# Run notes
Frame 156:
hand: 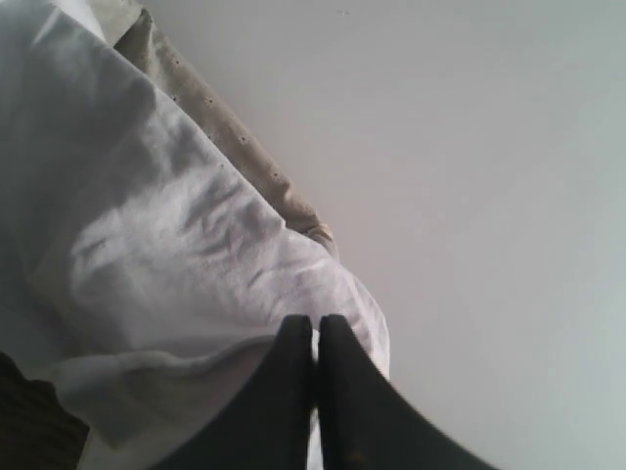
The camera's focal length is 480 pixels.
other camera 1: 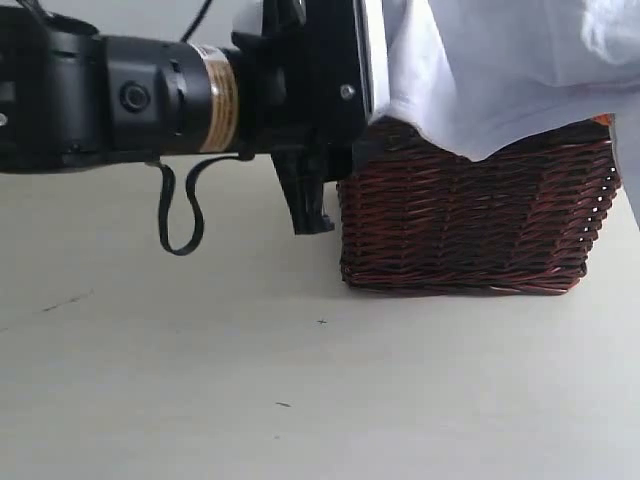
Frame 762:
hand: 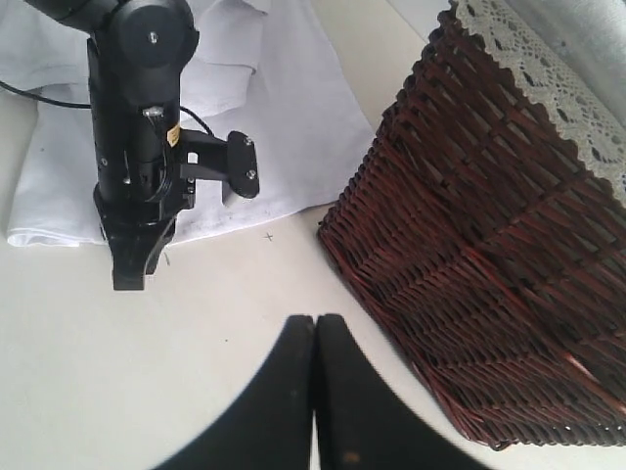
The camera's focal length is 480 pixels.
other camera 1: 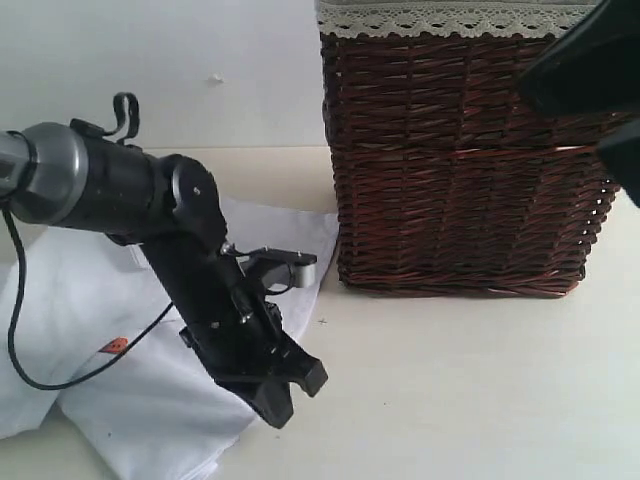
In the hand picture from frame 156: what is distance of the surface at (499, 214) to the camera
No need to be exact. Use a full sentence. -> The surface at (499, 214) is at a depth of 505 mm.
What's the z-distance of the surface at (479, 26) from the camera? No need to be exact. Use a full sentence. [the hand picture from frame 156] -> The distance between the lens and the surface at (479, 26) is 462 mm.
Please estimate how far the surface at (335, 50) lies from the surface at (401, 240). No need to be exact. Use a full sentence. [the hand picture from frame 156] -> The straight-line distance between the surface at (335, 50) and the surface at (401, 240) is 201 mm.
